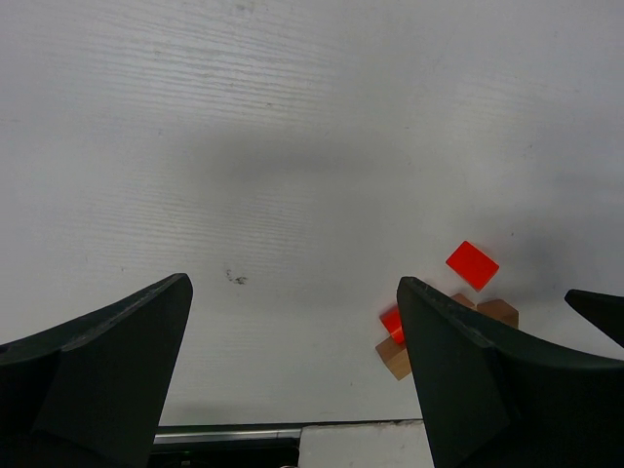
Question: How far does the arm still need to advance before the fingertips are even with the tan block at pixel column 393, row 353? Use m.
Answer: around 0.046 meters

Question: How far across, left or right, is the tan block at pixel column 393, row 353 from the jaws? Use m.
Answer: right: 0.076 meters

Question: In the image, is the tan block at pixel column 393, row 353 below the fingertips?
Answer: yes

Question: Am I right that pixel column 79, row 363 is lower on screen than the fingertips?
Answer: yes

